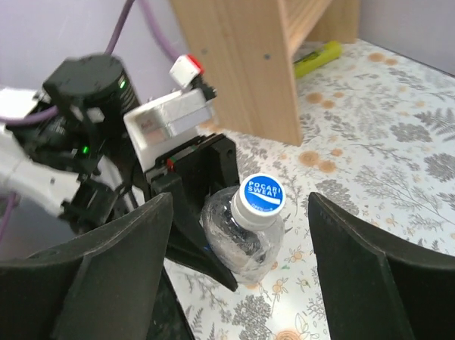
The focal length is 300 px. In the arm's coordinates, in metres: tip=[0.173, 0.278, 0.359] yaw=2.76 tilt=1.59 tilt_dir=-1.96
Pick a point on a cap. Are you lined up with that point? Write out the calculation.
Cap: at (258, 202)
Where the gripper would land if lowered vertically: (303, 338)
Error right in the image: about 0.005 m, ignoring height (the point only appears left of the landing spot because of the viewpoint)
Error up in the image: about 0.015 m
Image right, in the arm's axes = (cos(yaw), sin(yaw)) = (cos(2.76), sin(2.76)) = (-0.928, 0.372)
Image up, in the arm's axes = (-sin(yaw), cos(yaw)) = (-0.372, -0.928)
Move = error right * image right + error up * image up = 0.005 * (-0.928, 0.372) + 0.015 * (-0.372, -0.928) = (-0.010, -0.012) m
New position = tip + move = (0.173, 0.278) + (-0.010, -0.012) = (0.163, 0.266) m
Distance to move = sqrt((-0.010)^2 + (-0.012)^2) = 0.016 m
Lined up (within 0.02 m)? 0.016 < 0.02, so yes
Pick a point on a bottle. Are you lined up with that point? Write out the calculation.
Bottle: at (243, 224)
Where the gripper would land if lowered vertically: (303, 338)
Error right in the image: about -0.009 m
Error up in the image: about 0.012 m
Image right, in the arm's axes = (cos(yaw), sin(yaw)) = (cos(2.76), sin(2.76)) = (-0.928, 0.372)
Image up, in the arm's axes = (-sin(yaw), cos(yaw)) = (-0.372, -0.928)
Move = error right * image right + error up * image up = -0.009 * (-0.928, 0.372) + 0.012 * (-0.372, -0.928) = (0.004, -0.014) m
New position = tip + move = (0.173, 0.278) + (0.004, -0.014) = (0.177, 0.264) m
Distance to move = sqrt(0.004^2 + (-0.014)^2) = 0.015 m
Lined up (within 0.02 m)? 0.015 < 0.02, so yes
